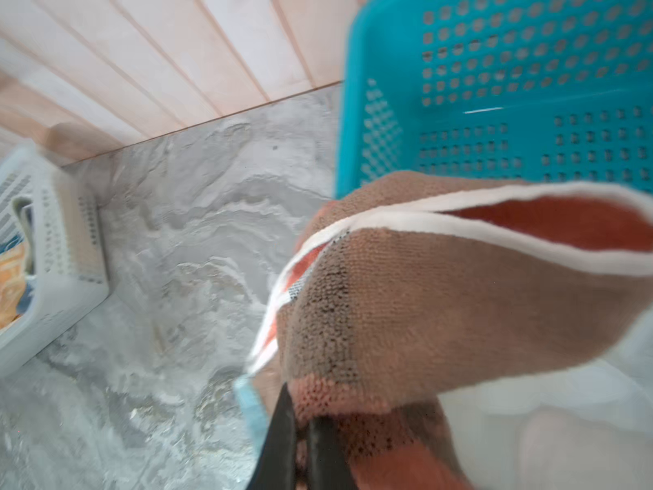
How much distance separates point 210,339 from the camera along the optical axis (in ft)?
1.021

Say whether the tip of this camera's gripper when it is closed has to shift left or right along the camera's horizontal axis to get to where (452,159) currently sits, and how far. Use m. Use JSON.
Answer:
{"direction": "right", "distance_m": 0.120}

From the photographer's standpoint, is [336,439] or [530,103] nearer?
[336,439]

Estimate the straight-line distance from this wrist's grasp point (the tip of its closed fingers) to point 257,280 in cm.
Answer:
22.1

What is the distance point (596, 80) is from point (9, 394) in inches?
33.72

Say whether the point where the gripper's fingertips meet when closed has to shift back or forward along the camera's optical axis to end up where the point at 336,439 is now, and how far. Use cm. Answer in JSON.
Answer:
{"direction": "back", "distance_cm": 2.4}

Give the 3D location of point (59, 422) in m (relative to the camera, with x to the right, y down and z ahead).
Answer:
(-0.397, 0.247, 0.374)

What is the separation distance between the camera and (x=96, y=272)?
0.365m

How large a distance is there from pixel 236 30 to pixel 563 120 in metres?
0.298

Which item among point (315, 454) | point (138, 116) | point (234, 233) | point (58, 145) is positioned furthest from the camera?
point (58, 145)

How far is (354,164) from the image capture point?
0.579 feet

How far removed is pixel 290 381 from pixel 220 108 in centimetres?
37.6

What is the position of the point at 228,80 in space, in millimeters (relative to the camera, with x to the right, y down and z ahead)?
(-120, -187, 319)

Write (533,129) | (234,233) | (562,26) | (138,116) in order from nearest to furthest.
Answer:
(562,26) < (533,129) < (234,233) < (138,116)

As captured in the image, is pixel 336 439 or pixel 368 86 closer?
pixel 336 439

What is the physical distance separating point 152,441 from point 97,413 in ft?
0.369

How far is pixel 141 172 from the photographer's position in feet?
1.328

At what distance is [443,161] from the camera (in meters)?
0.255

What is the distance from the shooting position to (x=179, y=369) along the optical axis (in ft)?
1.046

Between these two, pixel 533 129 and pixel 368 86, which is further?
pixel 533 129

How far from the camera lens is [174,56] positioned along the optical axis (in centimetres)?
28.7

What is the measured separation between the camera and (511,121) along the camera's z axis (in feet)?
0.800

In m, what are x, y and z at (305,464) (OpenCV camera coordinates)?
(-0.006, 0.050, 0.067)

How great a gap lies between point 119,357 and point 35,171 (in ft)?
0.844

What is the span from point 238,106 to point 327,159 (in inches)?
6.29

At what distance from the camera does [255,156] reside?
1.097 ft

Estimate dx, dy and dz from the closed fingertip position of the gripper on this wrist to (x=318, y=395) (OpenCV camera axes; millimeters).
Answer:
(7, -10, -19)
